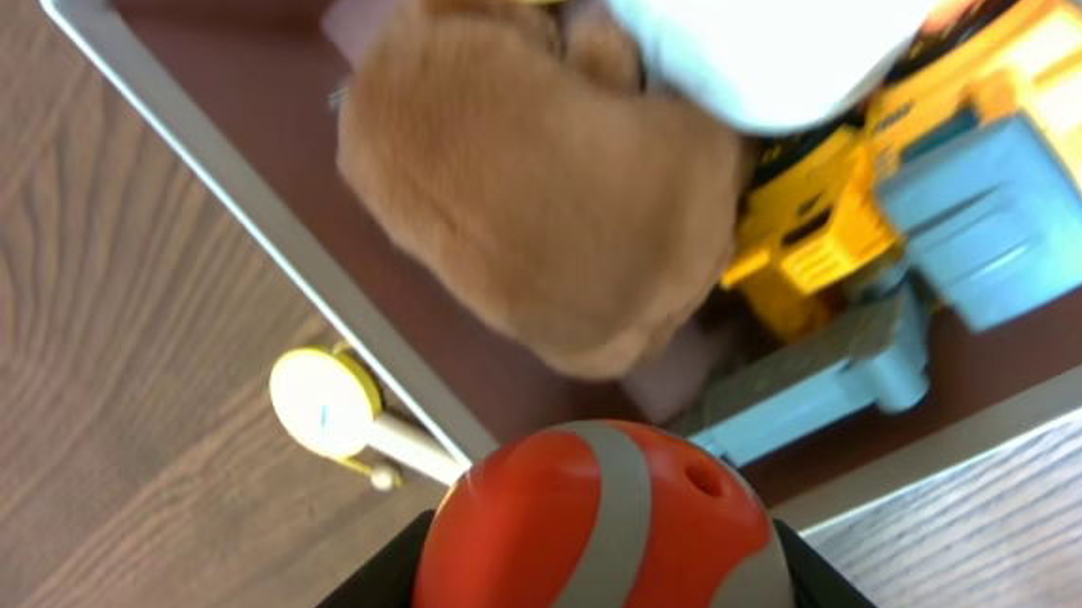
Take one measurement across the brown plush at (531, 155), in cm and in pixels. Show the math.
Physical span ≈ 9.6 cm
Edges: (385, 26), (698, 304)
Apparent span = √((698 - 385)² + (304 - 26)²) = 419 px
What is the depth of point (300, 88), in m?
0.178
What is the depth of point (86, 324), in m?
0.286
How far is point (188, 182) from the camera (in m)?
0.246
